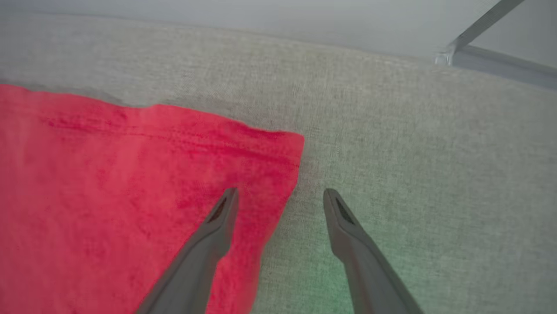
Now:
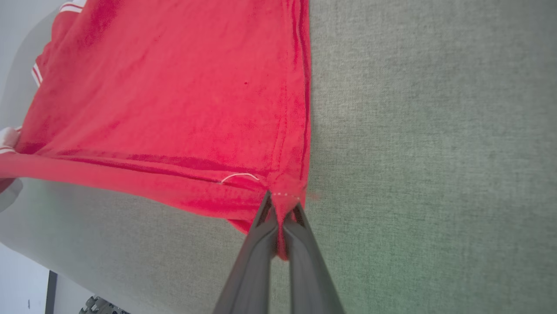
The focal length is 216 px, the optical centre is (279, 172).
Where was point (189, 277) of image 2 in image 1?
out of view
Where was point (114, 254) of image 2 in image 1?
out of view
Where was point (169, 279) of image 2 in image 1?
out of view
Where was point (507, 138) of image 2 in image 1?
out of view
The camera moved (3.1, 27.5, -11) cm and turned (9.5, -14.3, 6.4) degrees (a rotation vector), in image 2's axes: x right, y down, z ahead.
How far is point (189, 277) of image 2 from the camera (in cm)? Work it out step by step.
In image 1: out of view, so can't triangulate
Depth by eye ≈ 18.6 cm
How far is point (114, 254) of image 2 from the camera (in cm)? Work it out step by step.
In image 1: out of view, so can't triangulate
Depth by eye ≈ 22.7 cm
